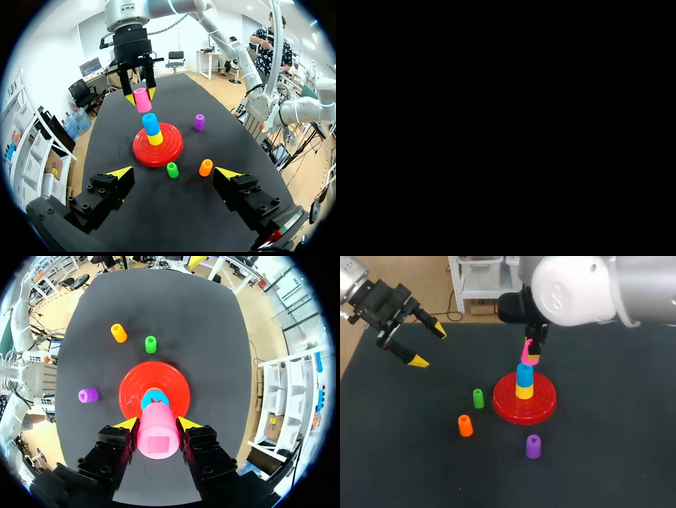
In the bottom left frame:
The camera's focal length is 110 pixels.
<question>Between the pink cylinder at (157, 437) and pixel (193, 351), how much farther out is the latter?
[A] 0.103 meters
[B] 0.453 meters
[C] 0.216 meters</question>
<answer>C</answer>
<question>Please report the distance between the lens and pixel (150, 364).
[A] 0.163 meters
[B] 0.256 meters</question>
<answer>B</answer>
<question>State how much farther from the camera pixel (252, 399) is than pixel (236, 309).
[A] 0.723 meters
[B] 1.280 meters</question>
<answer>A</answer>
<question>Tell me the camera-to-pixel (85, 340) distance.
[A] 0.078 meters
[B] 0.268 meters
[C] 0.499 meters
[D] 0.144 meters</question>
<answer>B</answer>
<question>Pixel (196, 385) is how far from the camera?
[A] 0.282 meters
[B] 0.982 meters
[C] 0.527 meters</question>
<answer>A</answer>
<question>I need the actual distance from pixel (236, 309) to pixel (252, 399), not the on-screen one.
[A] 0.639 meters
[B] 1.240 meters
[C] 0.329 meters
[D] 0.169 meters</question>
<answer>B</answer>
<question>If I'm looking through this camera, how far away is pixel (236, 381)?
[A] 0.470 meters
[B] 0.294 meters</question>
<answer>B</answer>
